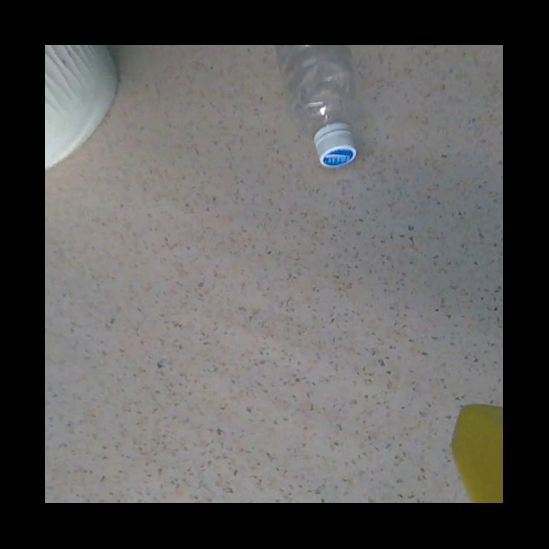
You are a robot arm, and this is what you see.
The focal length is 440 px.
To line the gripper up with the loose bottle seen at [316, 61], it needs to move sixty-seven millimetres to the right.
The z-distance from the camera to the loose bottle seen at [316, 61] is three hundred fifty-one millimetres.
